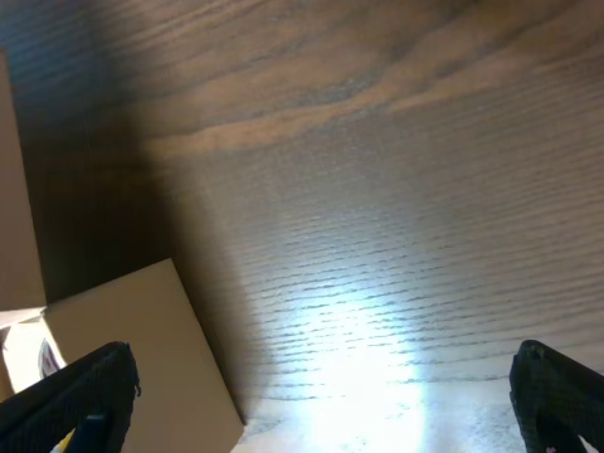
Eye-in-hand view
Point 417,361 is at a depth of 24.5 cm.
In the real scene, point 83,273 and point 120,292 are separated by 9.9 cm, point to point.
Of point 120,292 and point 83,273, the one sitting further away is point 83,273.
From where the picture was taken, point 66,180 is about 29.6 cm away.
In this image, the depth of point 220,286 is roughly 27.6 cm.
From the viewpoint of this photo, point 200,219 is 27.0 cm away.
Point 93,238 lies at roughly 29.9 cm from the camera.
